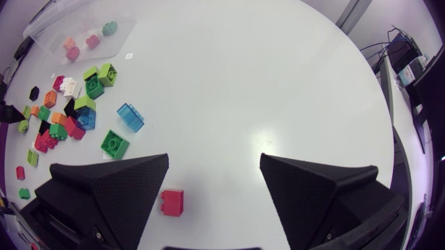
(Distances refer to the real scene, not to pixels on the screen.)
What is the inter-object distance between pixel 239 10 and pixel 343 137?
0.395m

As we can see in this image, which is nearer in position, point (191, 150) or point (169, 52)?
point (191, 150)

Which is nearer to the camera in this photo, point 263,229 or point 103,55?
point 263,229

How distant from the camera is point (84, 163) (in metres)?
0.187

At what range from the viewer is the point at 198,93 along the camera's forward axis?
9.65 inches

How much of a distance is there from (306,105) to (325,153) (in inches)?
3.65

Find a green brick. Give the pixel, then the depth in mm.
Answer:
(115,145), 184 mm

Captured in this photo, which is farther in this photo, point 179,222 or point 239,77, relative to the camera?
point 239,77

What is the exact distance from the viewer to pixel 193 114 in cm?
23.2

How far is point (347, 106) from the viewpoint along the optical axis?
26.1cm

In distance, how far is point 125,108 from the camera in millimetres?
196

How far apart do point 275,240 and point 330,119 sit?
235 millimetres

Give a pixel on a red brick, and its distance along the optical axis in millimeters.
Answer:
[171,202], 157 millimeters

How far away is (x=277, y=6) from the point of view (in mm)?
386

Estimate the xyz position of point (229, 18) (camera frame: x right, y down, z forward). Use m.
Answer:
(0.031, -0.240, 0.330)

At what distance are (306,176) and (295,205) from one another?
0.018 m

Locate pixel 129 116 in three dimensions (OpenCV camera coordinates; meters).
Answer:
(-0.119, -0.001, 0.193)

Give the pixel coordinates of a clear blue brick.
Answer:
(130, 117)

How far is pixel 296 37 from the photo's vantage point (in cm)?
32.6

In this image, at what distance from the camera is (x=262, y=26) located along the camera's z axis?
32.8 centimetres
